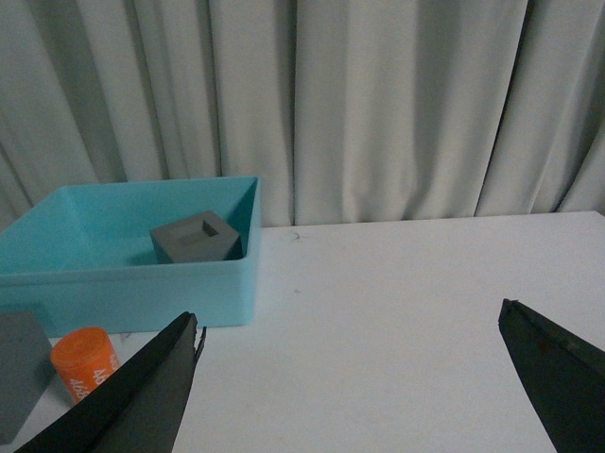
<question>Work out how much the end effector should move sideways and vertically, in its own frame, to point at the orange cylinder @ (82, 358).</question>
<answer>19.9 cm to the left, 18.7 cm down</answer>
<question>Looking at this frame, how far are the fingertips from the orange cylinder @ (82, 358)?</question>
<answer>31.0 cm</answer>
